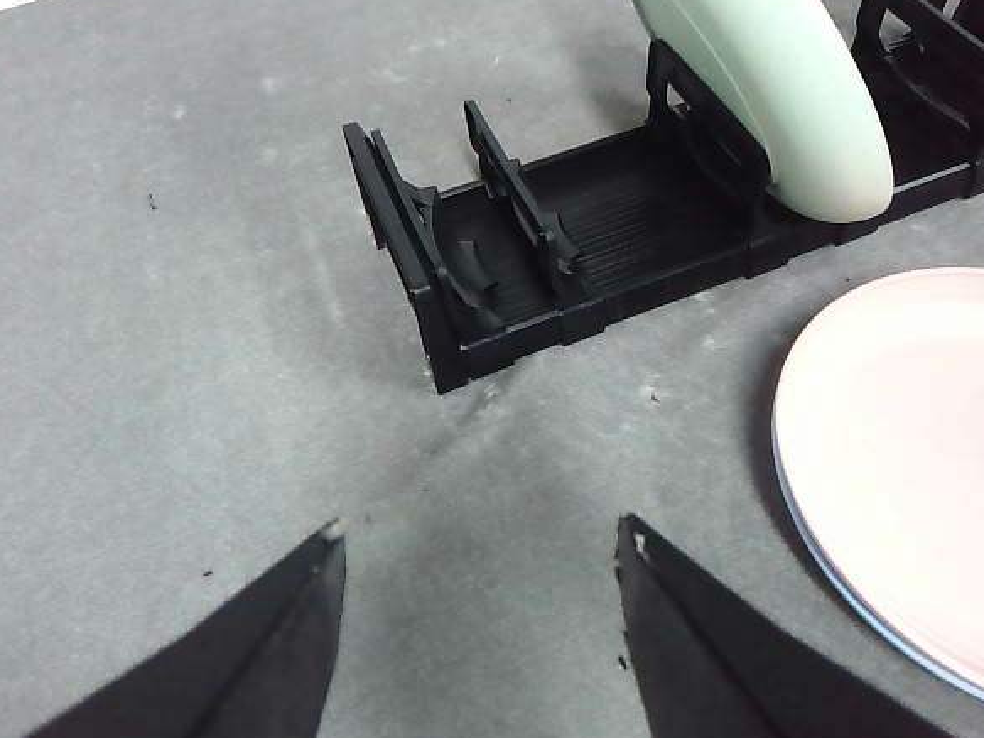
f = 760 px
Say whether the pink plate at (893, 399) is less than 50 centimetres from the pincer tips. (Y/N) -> Y.
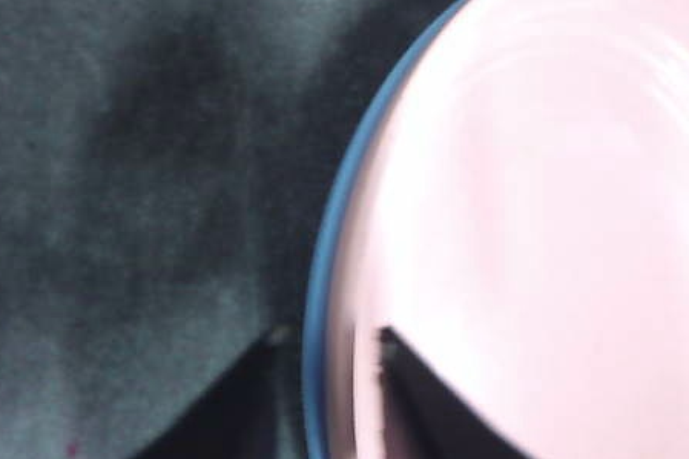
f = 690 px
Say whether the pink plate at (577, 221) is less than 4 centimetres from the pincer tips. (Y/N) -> N.
